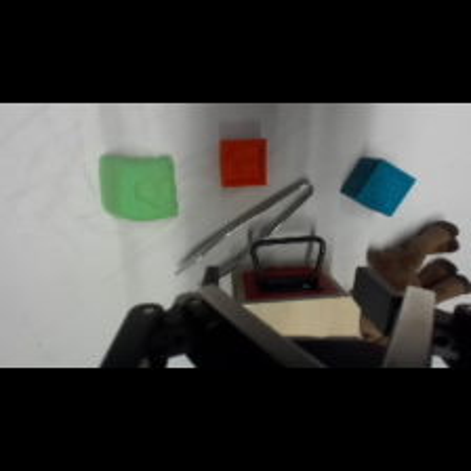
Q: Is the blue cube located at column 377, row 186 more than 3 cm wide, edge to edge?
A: yep
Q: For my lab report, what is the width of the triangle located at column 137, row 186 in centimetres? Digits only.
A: 9
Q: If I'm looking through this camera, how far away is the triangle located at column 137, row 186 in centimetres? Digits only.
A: 32
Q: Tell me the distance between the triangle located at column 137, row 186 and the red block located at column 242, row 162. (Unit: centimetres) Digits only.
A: 13
